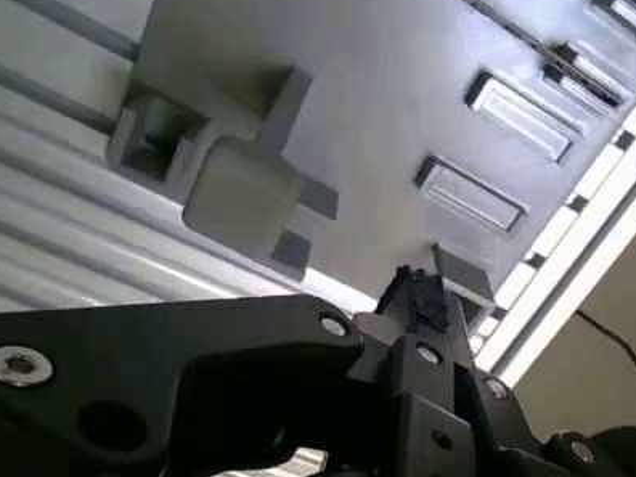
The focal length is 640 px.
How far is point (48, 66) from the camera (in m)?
0.30
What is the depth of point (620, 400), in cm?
144.8
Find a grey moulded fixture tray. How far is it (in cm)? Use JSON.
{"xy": [387, 110], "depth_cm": 30.7}
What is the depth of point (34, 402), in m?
0.07
